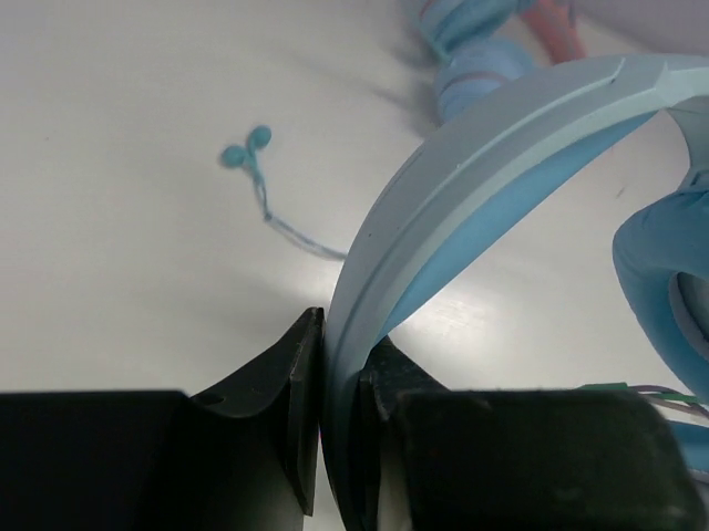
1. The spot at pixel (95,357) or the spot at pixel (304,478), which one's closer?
spot at pixel (304,478)
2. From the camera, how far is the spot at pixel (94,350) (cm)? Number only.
28.8
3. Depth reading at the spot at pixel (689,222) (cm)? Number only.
13.5
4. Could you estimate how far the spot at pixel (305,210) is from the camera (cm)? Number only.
34.6
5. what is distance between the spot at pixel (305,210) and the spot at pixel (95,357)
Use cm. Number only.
18.1
